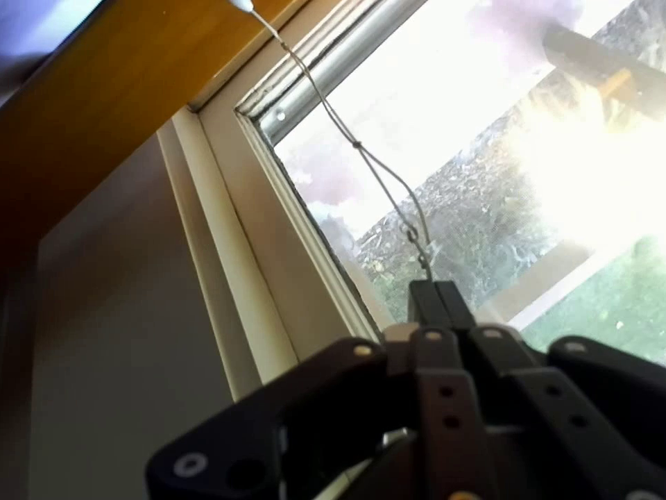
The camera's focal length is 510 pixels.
Q1. I want the one farther from the camera, the spot at pixel (10, 106) or the spot at pixel (510, 454).
A1. Seen from the camera, of the spot at pixel (10, 106) and the spot at pixel (510, 454) the further one is the spot at pixel (10, 106).

Q2. I want the one farther from the camera, the spot at pixel (126, 60) or the spot at pixel (366, 353).
A2. Seen from the camera, of the spot at pixel (126, 60) and the spot at pixel (366, 353) the further one is the spot at pixel (126, 60).

Q3. Camera-to-spot at pixel (272, 189) range?
A3. The spot at pixel (272, 189) has a depth from the camera of 41.1 cm.

Q4. If you stretched a string from the spot at pixel (510, 454) straight to the spot at pixel (10, 106), how long would it be?
A4. The distance from the spot at pixel (510, 454) to the spot at pixel (10, 106) is 30.4 cm.

Q5. Based on this photo, what's the distance between the spot at pixel (82, 308) and the spot at pixel (126, 60)?
A5. From the spot at pixel (82, 308) to the spot at pixel (126, 60) it is 17.3 cm.

